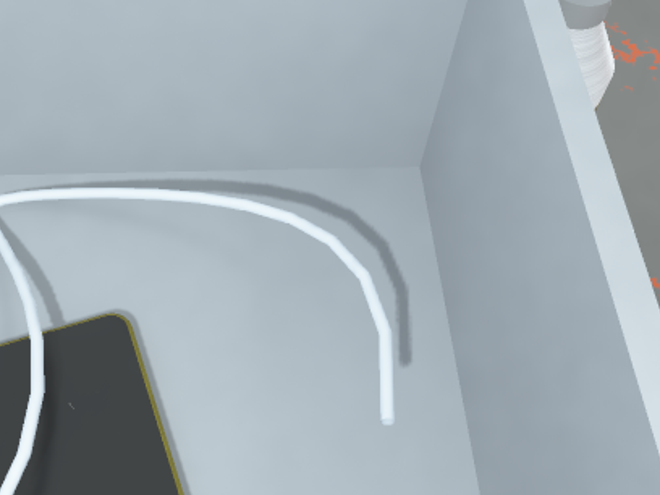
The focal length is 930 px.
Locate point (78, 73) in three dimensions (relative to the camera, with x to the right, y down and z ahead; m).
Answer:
(-0.113, -0.078, 0.413)

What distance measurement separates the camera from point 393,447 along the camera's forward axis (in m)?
0.412

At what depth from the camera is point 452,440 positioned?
1.367 ft

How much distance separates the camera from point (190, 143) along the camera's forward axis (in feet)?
1.515

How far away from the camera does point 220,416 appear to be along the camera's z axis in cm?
41.2

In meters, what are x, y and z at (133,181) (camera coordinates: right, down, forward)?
(-0.101, -0.034, 0.475)

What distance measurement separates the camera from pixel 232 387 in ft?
1.378

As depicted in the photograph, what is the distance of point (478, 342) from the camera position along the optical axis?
1.312 ft

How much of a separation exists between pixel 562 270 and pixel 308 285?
0.172 metres

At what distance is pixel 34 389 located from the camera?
381 millimetres

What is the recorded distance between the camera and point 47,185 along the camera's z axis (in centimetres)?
46.9

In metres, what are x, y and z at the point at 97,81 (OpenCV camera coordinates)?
(-0.105, -0.075, 0.418)

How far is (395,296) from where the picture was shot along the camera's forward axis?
1.486 ft
